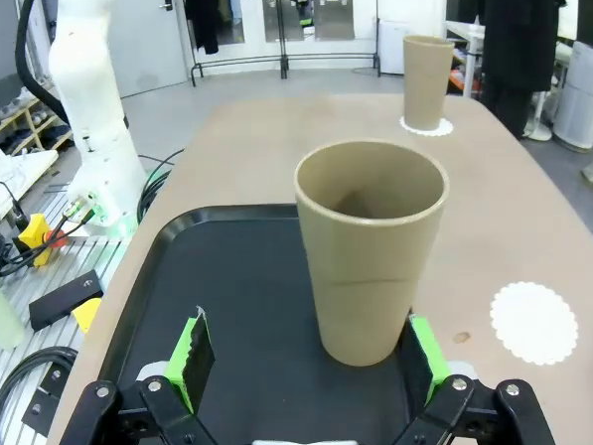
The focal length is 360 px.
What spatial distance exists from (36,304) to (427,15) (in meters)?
4.139

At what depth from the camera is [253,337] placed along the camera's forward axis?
295 mm

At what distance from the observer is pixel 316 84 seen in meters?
3.338

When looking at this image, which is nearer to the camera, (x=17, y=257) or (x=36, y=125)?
(x=17, y=257)

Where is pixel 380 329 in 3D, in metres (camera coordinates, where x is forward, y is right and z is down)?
(0.228, 0.056, 0.071)

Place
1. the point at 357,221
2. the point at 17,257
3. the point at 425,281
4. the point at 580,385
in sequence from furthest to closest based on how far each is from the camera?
the point at 17,257
the point at 425,281
the point at 580,385
the point at 357,221

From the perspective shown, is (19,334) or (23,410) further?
(19,334)

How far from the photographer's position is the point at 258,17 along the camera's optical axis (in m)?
3.362

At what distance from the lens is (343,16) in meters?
3.352

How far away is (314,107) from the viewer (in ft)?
2.261

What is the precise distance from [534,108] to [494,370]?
3.008 meters

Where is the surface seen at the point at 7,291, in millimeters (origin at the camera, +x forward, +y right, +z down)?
(541, -573, 134)

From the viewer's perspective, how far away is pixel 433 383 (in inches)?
3.57

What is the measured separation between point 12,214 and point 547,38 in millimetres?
2341

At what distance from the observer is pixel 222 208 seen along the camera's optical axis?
0.426 metres

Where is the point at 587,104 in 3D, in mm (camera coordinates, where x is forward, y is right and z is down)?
(1991, 2201, -904)

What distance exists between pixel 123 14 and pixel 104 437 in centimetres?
425.4

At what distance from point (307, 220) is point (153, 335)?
20.8 cm

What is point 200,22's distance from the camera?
3267 mm

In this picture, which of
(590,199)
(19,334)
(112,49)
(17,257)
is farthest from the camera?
(112,49)

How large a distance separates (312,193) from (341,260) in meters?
0.056

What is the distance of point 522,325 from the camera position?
27.7 centimetres

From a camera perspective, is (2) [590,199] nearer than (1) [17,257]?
No
